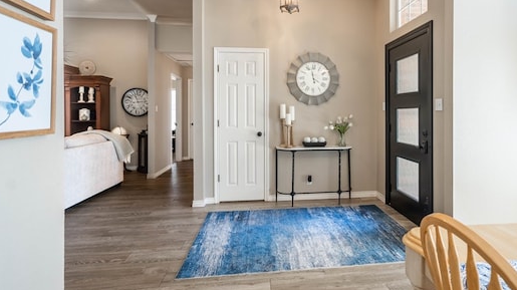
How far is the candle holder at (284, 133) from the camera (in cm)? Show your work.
Endpoints: (283, 118), (284, 147)
Physical size ≈ 39.1 cm
Size in the image = √((284 − 283)² + (147 − 118)²) = 29 px
Focal length ≈ 290 px
Distance = focal length × physical size ÷ size in the image = 290 × 39.1 ÷ 29 = 391.0 cm
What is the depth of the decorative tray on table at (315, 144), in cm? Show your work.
Endpoints: (302, 144), (326, 144)
Physical size ≈ 31.8 cm
Size in the image = 326 − 302 = 24 px
Distance = focal length × physical size ÷ size in the image = 290 × 31.8 ÷ 24 = 384.2 cm
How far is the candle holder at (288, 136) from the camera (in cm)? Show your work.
Endpoints: (287, 123), (288, 148)
Physical size ≈ 32.8 cm
Size in the image = √((288 − 287)² + (148 − 123)²) = 25 px
Distance = focal length × physical size ÷ size in the image = 290 × 32.8 ÷ 25 = 380.5 cm
